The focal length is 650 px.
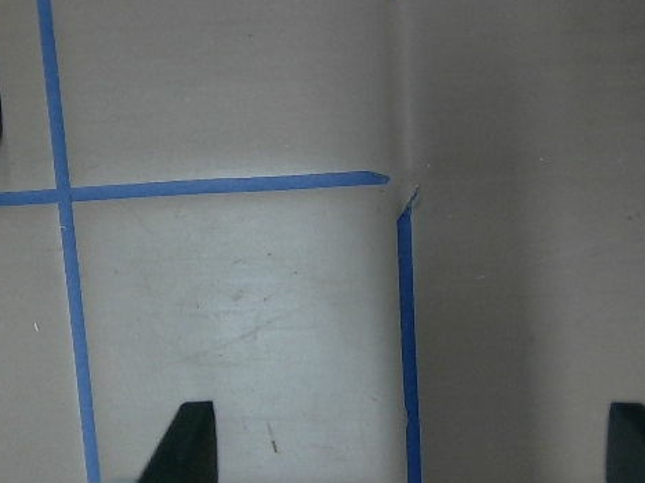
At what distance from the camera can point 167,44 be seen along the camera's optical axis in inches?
17.10

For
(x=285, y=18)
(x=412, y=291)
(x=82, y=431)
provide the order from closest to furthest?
(x=285, y=18)
(x=412, y=291)
(x=82, y=431)

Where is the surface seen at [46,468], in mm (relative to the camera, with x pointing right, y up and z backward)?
(-205, -168, -498)

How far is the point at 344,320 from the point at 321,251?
0.05 m

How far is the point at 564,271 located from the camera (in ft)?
1.45

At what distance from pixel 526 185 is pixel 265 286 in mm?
194

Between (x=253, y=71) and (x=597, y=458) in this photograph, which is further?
(x=597, y=458)

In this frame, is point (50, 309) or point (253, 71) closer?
point (253, 71)

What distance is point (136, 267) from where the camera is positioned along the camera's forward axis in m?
0.47

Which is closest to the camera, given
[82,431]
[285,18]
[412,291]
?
[285,18]

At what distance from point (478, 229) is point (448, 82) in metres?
0.10

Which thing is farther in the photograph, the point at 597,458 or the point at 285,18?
the point at 597,458

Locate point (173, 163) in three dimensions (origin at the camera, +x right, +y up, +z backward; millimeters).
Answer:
(-103, 54, -449)

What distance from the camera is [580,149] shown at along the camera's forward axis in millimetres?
427

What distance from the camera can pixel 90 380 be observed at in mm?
483

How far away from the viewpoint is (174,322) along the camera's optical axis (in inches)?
18.52

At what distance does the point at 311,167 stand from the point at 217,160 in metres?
0.07

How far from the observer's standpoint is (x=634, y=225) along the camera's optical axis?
0.43 m

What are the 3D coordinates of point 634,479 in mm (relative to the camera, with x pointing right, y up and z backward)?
(58, -44, -120)

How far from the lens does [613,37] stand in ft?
1.35

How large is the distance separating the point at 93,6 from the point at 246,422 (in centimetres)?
31.0

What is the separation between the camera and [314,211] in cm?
44.8

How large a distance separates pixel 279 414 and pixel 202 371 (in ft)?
0.21
